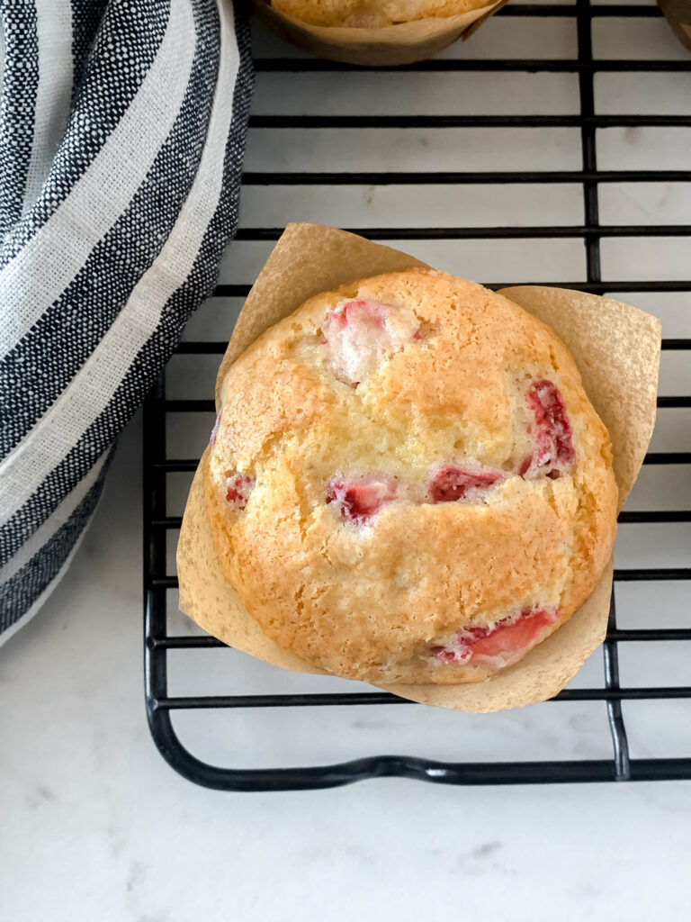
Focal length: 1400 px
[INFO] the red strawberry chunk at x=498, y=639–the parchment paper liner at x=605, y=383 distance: 5.6 cm
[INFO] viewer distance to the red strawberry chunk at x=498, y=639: 25.9 cm
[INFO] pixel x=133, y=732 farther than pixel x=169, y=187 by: 4.2 cm
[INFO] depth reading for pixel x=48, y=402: 26.7 cm
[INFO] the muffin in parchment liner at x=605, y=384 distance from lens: 27.4 cm
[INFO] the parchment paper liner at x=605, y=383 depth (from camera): 27.4 cm
